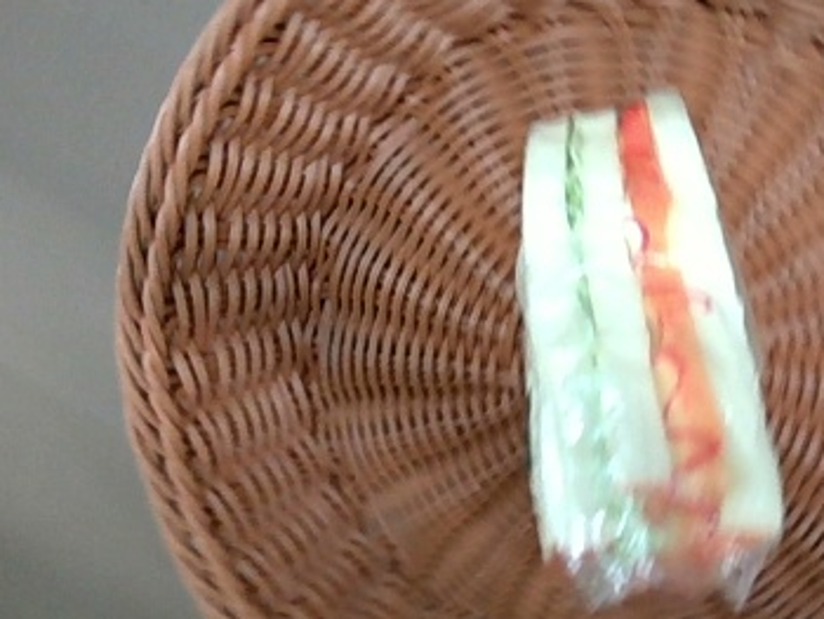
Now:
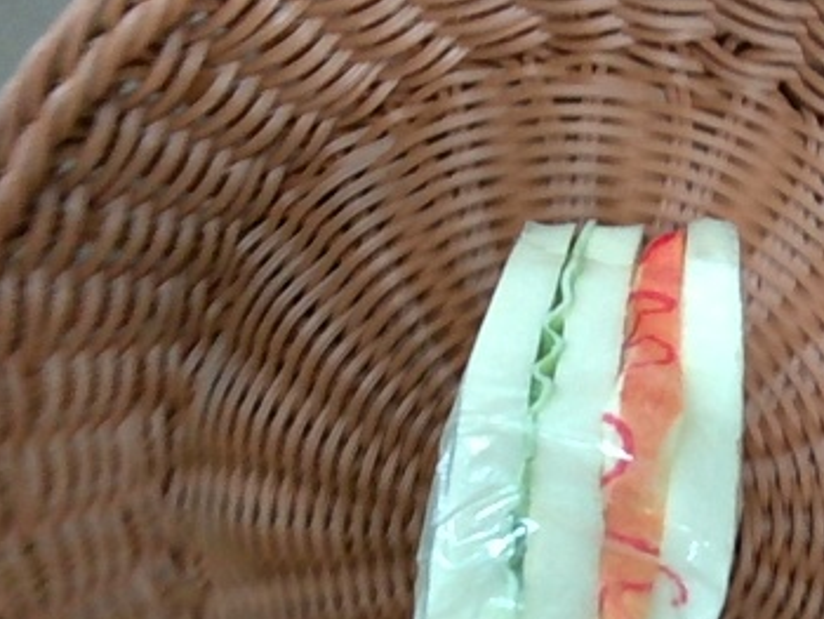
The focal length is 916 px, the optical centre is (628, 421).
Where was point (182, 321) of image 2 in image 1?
[296, 298]
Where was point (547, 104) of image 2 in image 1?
[521, 59]
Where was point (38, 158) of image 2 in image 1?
[181, 190]
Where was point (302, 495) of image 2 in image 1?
[416, 402]
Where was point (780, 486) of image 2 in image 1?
[774, 299]
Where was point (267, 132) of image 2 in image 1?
[324, 137]
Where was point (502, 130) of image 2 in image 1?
[494, 88]
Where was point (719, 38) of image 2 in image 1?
out of view
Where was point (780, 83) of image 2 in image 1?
out of view
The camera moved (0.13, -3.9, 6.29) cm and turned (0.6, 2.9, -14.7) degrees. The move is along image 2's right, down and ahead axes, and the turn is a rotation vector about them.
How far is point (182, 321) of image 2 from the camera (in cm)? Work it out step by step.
In image 1: (296, 298)
Lens distortion: small
Without the rotation = (296, 298) rotated by (-0.6, -2.9, 14.7) degrees = (286, 218)
Parallax in x = 286 - 182 = 104 px
Pixels from centre = 286 - 628 = -342 px
Depth = (focal length * move right - pixels from centre * move ahead) / parallax = (916 * 0.13 - (-342) * 6.29) / 104 = (119.08 - (-2151.18)) / 104 = 2270.26 / 104 = 21.8 cm
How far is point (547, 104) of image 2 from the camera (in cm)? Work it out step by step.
In image 1: (521, 59)
Lens distortion: small
Without the rotation = (521, 59) rotated by (-0.6, -2.9, 14.7) degrees = (569, 47)
Parallax in y = 47 - 104 = -57 px
Pixels from centre = 47 - 421 = -374 px
Depth = (focal length * move down - pixels from centre * move ahead) / parallax = (916 * (-3.9) - (-374) * 6.29) / (-57) = (-3572.4 - (-2352.46)) / (-57) = -1219.94 / (-57) = 21.4 cm
